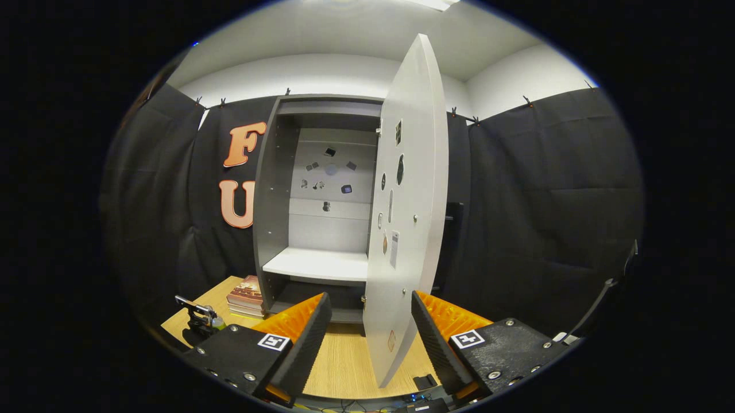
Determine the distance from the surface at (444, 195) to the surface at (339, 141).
Looks like 73.3 cm.
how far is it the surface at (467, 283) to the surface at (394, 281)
About 109.6 cm, straight-line.
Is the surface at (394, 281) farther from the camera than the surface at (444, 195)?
Yes
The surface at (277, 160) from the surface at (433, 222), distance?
I'd say 58.5 cm.
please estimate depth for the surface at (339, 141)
Roughly 77.0 cm from the viewpoint.
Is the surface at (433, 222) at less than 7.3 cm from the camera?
No
